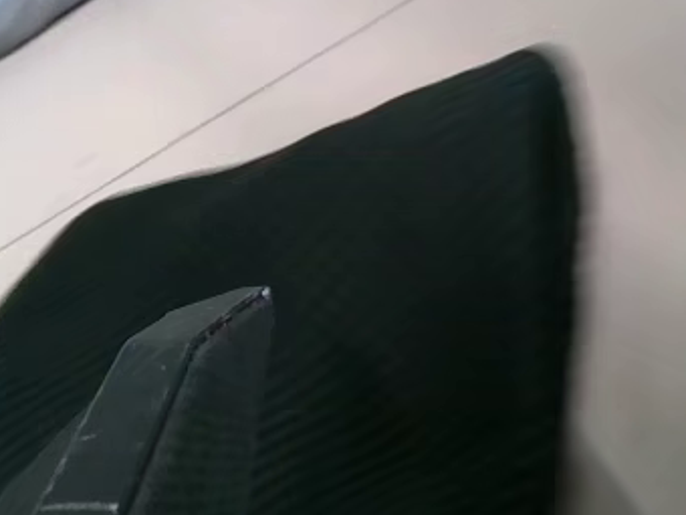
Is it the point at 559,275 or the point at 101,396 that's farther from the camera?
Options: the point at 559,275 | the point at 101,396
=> the point at 559,275
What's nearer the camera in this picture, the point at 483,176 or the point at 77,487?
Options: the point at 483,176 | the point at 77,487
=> the point at 77,487
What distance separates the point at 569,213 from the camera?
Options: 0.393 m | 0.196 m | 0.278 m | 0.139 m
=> 0.139 m
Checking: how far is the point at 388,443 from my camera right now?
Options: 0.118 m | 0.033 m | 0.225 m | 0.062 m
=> 0.118 m
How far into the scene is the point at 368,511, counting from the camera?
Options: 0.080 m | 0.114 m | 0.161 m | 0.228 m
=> 0.114 m
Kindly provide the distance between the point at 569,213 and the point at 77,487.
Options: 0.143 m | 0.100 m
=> 0.100 m
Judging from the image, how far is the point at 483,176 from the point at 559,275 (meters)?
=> 0.022 m.
